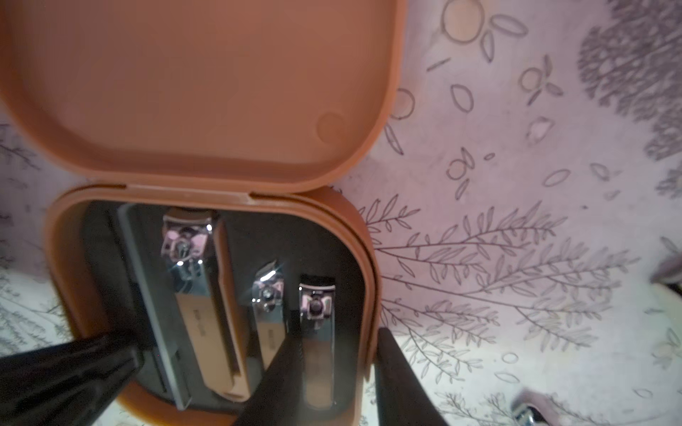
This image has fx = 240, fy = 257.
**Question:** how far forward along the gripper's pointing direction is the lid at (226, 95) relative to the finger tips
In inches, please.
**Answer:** About 0.5 inches

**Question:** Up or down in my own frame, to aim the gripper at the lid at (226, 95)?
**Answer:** Up

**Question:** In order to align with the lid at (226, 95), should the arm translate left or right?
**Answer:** Left

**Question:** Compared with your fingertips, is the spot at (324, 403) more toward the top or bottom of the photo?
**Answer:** Bottom

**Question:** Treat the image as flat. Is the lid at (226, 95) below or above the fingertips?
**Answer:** Above

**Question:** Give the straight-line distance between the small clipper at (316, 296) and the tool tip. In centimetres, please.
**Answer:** About 2.8 centimetres

